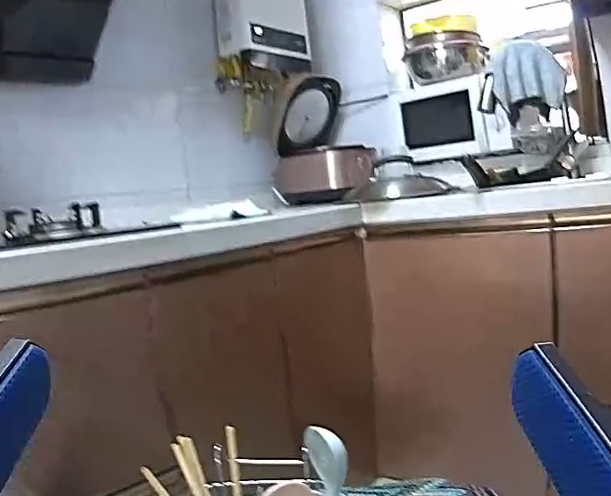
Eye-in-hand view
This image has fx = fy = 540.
is the spot at x=100, y=31 closer than 180 cm to the camera
(Y/N)
Y.
what depth is the spot at x=329, y=181 at
[cm] Round it. Just the number.
166
distance camera the spot at x=32, y=52
[cm] Round it. Just the number.
110
